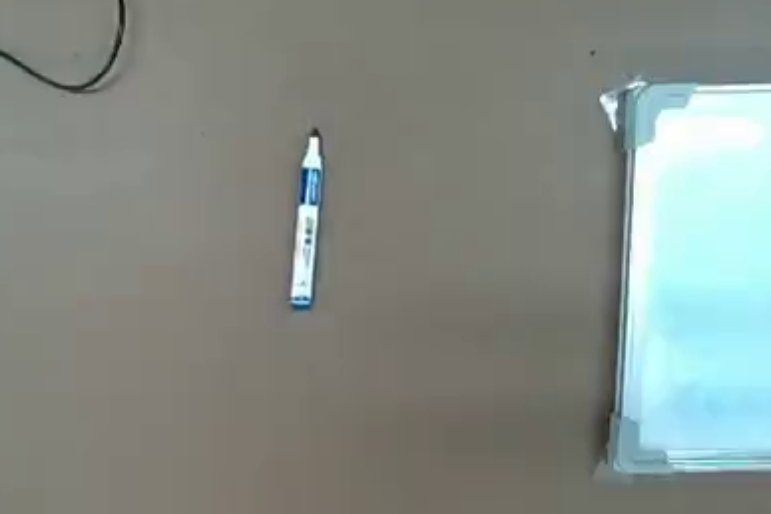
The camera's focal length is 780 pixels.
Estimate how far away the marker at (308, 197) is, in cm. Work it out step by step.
Real size ≈ 13.6 cm
Endpoints: (300, 309), (314, 131)
Size in pixels = √((314 - 300)² + (309 - 131)²) = 179 px
Distance from the camera = focal length · real size / size in pixels = 780 · 13.6 / 179 = 59.3 cm
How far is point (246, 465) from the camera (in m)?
0.627
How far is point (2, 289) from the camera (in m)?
0.614
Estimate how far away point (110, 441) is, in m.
0.628
